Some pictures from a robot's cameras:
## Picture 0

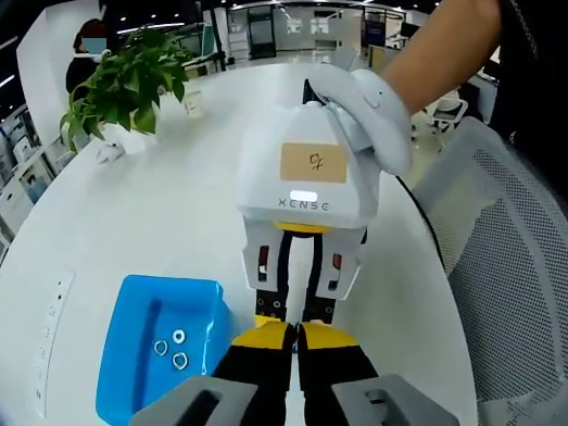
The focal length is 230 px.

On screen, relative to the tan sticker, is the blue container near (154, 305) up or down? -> down
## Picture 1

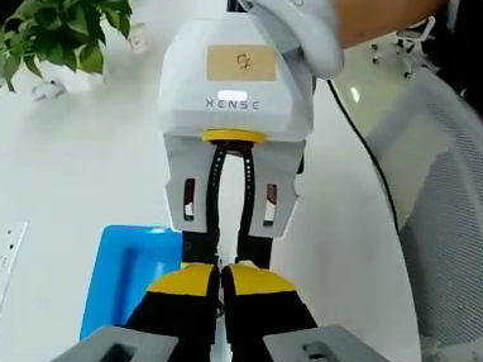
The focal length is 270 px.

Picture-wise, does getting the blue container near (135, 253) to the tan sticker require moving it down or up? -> up
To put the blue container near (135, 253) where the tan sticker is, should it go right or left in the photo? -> right
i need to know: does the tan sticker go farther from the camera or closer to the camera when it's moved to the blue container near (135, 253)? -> farther
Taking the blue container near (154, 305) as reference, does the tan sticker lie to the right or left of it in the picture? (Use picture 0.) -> right
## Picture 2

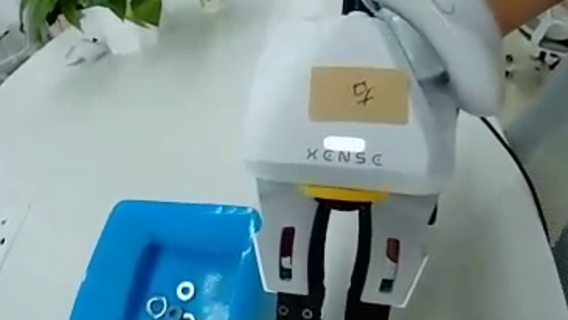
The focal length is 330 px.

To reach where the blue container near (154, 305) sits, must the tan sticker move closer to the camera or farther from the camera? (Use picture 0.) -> farther
